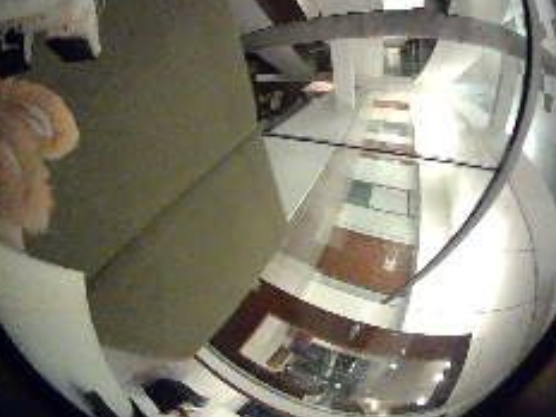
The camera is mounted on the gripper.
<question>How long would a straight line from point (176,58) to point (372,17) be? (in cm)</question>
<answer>461.0cm</answer>
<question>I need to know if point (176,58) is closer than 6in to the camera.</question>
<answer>no</answer>
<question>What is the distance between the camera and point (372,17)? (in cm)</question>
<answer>207.8cm</answer>
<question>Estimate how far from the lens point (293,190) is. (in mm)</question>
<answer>2508mm</answer>
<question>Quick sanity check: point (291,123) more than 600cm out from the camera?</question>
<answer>no</answer>
